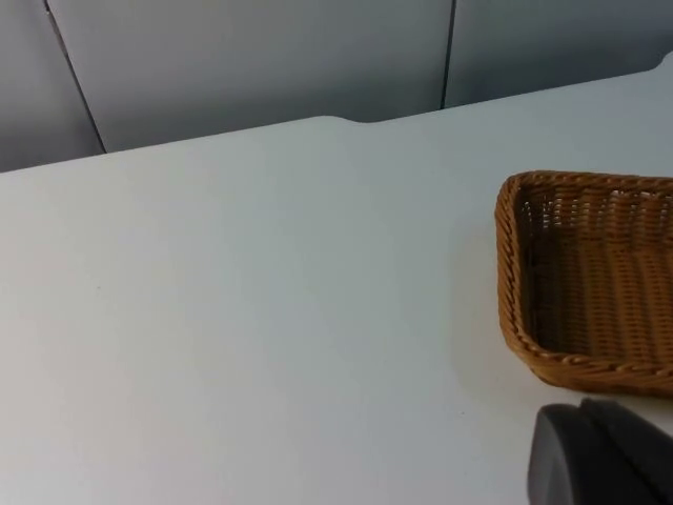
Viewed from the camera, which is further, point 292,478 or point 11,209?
point 11,209

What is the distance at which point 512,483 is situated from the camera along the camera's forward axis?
439 mm

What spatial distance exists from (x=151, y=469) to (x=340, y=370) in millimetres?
152

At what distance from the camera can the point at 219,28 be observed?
2.196ft

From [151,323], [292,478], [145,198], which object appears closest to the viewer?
[292,478]

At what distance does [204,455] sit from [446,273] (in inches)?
9.83

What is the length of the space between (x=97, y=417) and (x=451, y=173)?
395 mm

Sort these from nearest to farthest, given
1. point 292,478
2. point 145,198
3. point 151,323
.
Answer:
point 292,478, point 151,323, point 145,198

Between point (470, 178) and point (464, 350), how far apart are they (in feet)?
0.683

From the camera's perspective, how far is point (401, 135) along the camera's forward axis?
0.695 meters

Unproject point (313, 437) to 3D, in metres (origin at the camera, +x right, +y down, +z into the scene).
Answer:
(-0.019, 0.124, 0.463)

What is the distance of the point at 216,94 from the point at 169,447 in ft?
1.365

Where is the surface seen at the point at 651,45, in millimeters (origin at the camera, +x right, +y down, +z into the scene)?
(384, -270, 804)

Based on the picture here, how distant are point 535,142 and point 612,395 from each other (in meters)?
0.299

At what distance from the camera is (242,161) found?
2.211 ft

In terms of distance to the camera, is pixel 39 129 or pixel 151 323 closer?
pixel 151 323

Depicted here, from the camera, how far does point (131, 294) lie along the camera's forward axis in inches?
21.96

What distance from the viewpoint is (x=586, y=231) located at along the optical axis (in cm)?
57.1

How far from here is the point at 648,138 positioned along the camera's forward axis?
678 mm

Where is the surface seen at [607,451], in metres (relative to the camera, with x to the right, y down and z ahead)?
(0.040, 0.028, 0.098)

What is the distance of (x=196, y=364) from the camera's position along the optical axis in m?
0.507

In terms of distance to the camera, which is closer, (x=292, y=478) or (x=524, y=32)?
(x=292, y=478)

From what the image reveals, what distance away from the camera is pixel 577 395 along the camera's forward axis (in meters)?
0.482
